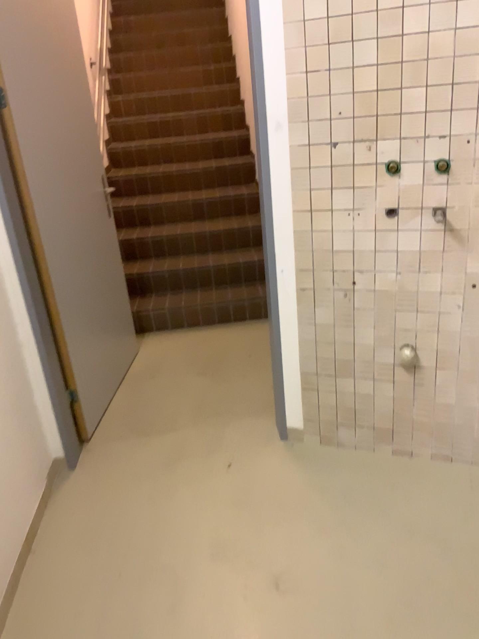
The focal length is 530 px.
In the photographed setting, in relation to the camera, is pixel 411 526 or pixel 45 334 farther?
pixel 45 334

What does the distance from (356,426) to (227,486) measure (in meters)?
0.58

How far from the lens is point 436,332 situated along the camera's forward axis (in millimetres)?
1907

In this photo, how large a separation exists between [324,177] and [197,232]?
227 cm

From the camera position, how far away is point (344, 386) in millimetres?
2131

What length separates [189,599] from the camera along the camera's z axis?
1.66 metres

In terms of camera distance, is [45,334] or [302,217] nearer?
[302,217]

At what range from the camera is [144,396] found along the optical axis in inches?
112

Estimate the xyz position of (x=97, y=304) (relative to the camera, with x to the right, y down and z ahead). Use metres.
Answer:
(-0.72, -0.04, 2.73)

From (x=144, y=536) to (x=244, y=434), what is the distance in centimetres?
69

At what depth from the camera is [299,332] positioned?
211cm

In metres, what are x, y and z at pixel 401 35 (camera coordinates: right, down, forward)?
(0.49, -0.83, 1.59)

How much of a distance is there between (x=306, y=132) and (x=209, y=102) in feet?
10.8

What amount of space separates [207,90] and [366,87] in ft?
11.6

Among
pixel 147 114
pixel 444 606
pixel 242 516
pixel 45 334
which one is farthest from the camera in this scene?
pixel 147 114

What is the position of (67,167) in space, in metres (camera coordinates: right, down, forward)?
(-0.78, -0.66, 2.43)

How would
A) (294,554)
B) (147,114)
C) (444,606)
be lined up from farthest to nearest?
(147,114) > (294,554) > (444,606)

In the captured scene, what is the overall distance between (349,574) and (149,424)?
1.23 meters

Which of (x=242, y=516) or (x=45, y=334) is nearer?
(x=242, y=516)

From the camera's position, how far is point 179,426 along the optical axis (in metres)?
2.56

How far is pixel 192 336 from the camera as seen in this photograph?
3477mm

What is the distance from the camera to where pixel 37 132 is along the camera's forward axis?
2.15 meters

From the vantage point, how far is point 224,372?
3.03 meters
